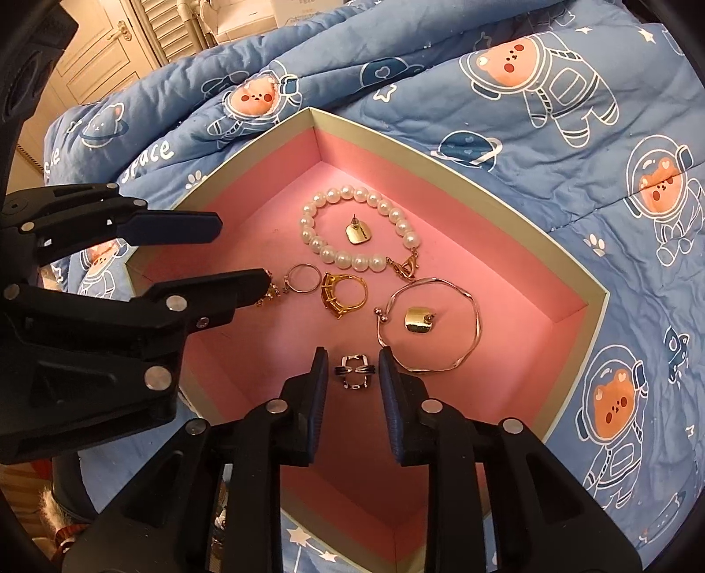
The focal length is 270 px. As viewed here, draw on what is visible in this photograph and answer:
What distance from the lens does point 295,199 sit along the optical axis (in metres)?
0.173

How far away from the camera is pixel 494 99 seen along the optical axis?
5.20 inches

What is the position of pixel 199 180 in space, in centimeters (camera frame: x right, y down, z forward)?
(-12.7, -8.6, 18.9)

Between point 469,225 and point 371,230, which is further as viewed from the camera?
point 371,230

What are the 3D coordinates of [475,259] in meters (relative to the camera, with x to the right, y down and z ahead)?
(0.070, -0.014, 0.143)

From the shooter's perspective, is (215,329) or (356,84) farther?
(356,84)

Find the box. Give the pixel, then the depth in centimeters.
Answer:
(568, 273), 9.5 centimeters

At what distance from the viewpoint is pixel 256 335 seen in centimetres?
14.0

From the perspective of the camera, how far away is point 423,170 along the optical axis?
0.124m

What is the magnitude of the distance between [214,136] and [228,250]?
0.108 meters

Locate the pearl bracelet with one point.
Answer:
(359, 229)

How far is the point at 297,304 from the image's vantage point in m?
0.145

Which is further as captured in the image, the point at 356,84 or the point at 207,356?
the point at 356,84

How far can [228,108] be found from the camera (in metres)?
0.173

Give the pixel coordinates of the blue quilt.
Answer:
(573, 146)

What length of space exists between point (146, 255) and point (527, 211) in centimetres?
24.0

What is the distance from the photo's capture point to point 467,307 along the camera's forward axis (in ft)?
0.439

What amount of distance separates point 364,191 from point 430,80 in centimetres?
10.2

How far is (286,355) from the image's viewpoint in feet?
0.442

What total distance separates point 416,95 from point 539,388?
0.661 ft
